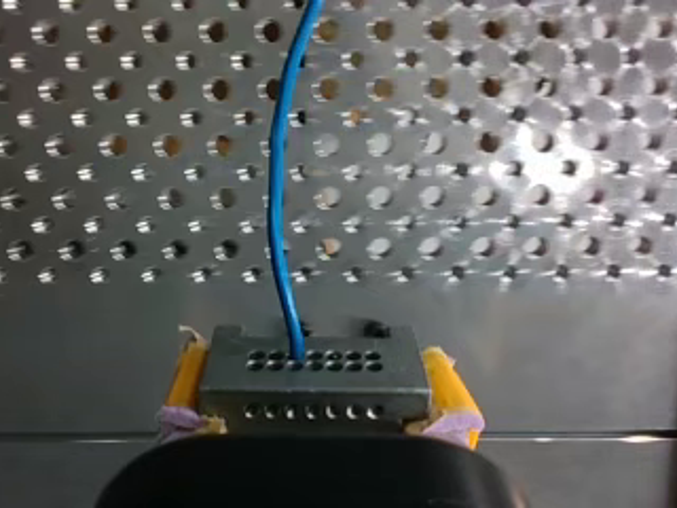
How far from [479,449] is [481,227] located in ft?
0.31

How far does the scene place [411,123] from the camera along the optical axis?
240mm

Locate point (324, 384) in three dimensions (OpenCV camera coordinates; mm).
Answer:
(-2, 23, 113)

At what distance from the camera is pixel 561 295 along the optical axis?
0.26 m

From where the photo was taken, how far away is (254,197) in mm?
243

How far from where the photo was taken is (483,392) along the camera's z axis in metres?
0.26

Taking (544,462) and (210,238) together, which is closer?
(210,238)

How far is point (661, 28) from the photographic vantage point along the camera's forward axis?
0.777 ft

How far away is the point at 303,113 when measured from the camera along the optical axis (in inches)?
9.39

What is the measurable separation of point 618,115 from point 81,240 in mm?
208

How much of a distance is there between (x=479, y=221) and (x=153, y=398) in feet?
0.49

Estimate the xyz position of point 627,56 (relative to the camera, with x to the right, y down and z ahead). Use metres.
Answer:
(0.104, -0.071, 0.238)

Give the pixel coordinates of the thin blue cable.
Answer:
[280, 191]

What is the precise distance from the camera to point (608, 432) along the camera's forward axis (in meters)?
0.27

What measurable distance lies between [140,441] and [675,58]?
25.4 cm

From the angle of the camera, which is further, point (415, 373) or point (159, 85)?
point (159, 85)

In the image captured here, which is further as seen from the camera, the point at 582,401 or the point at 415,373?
the point at 582,401

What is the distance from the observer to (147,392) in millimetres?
258
